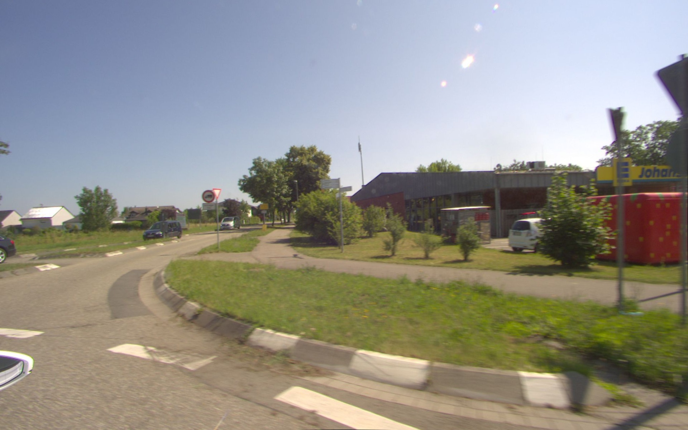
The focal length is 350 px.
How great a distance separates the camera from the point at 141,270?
1088 centimetres

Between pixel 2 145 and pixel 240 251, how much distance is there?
8.97 meters

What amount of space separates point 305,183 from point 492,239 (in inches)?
1201

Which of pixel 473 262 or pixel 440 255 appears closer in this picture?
pixel 473 262

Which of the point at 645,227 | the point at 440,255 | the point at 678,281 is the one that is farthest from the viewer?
the point at 440,255

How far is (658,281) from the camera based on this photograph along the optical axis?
25.5 feet

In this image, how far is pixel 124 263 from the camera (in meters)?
12.6

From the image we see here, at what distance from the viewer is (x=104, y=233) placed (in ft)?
127

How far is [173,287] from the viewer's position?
7320 millimetres

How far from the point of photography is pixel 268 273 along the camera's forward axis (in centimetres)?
898

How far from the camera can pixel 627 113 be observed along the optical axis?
4.95 m

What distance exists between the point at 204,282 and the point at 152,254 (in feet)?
33.5

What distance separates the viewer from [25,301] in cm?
663

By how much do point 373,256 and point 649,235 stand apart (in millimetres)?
8984

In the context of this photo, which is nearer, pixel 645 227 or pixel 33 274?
pixel 33 274

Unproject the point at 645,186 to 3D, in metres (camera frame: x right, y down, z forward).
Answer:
(28.93, -3.27, 33.81)

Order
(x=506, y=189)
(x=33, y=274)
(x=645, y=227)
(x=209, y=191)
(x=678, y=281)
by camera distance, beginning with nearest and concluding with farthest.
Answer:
1. (x=678, y=281)
2. (x=33, y=274)
3. (x=645, y=227)
4. (x=209, y=191)
5. (x=506, y=189)

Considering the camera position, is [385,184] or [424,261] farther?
[385,184]

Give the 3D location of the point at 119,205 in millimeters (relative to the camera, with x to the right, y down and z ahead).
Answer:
(-28097, -1921, 44012)

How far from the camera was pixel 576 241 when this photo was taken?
32.4 ft

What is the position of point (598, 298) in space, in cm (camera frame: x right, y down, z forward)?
(456, 132, 630)

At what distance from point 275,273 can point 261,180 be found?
3478 cm

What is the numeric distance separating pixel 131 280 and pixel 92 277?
55.3 inches
